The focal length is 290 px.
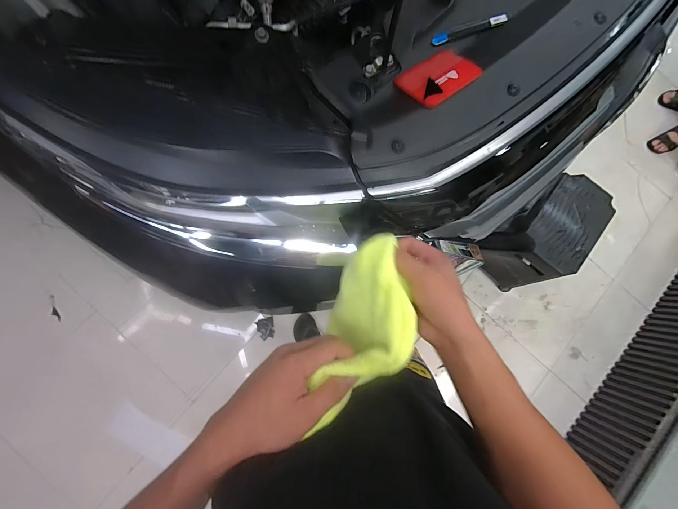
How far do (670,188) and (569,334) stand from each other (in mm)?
983

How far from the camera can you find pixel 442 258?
1.129ft

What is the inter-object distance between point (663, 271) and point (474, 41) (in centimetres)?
184.3

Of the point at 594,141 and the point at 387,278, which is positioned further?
the point at 594,141

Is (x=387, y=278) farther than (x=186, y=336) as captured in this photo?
No

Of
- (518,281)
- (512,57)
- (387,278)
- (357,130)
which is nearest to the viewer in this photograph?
(387,278)

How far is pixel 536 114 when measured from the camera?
16.61 inches

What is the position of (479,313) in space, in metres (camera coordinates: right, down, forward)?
(0.673, 0.284, 1.388)

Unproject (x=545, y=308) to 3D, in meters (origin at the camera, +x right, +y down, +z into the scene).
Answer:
(0.991, 0.259, 1.391)

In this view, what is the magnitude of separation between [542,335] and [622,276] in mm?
515

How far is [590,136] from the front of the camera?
0.56m

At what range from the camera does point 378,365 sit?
272 millimetres

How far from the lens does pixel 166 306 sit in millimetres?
1372

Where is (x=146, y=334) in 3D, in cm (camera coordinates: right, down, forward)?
(-90.1, 37.4, 135.1)

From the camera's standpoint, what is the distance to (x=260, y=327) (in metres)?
1.32

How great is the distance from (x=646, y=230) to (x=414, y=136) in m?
1.82

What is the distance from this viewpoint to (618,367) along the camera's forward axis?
4.540 feet

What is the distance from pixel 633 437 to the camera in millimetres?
1158

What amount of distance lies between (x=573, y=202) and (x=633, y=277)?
2.580 feet

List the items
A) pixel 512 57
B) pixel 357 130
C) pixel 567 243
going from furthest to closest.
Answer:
pixel 567 243 > pixel 512 57 > pixel 357 130

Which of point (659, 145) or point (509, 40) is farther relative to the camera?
point (659, 145)

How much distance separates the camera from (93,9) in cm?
36.5

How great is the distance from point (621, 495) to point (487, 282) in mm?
882
